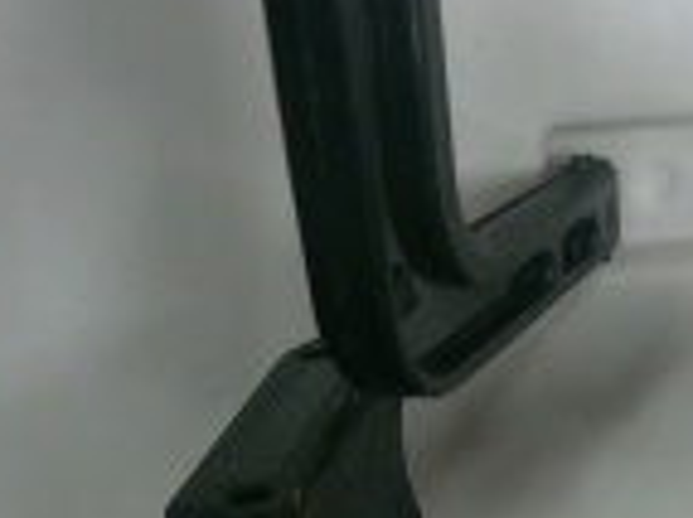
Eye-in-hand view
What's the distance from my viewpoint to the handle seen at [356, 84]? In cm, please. 6.1 centimeters.
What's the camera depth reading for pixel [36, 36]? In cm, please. 11.1 centimeters.
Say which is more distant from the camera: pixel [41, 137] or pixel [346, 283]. Pixel [41, 137].
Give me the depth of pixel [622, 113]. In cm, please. 11.3 centimeters.
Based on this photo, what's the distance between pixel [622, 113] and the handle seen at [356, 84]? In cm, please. 5.9 centimeters.
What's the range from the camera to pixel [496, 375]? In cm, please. 12.3 centimeters.
